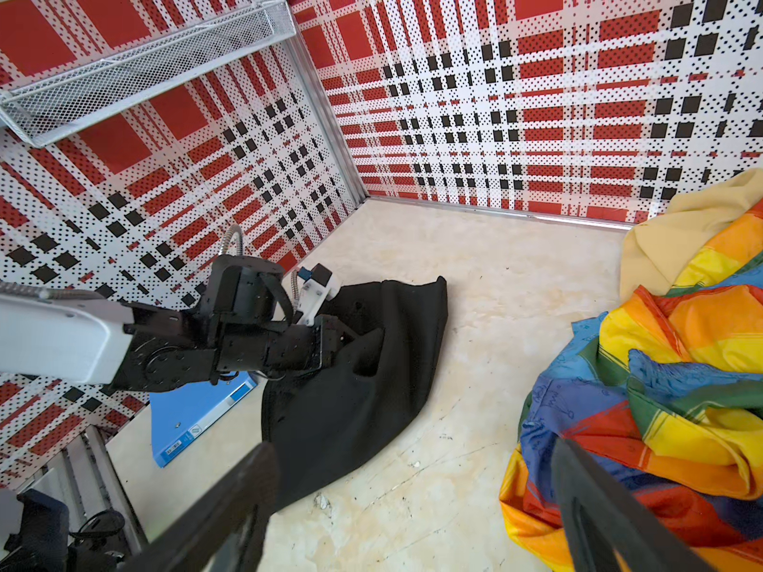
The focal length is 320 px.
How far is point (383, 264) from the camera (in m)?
0.668
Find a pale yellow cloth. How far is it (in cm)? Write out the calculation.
Pixel: (662, 243)
Opposite edges: (620, 285), (757, 169)
Size in pixels = √((757 - 620)² + (285 - 169)²) = 180 px
Physical size ≈ 23.2 cm
Distance = focal length · physical size / size in pixels = 320 · 23.2 / 180 = 41.2 cm
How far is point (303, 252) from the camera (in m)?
0.862
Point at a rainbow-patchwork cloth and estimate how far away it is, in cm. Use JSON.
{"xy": [710, 388], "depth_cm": 24.7}
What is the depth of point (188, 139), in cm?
60.7
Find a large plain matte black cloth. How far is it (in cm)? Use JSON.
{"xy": [332, 418], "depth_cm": 39.6}
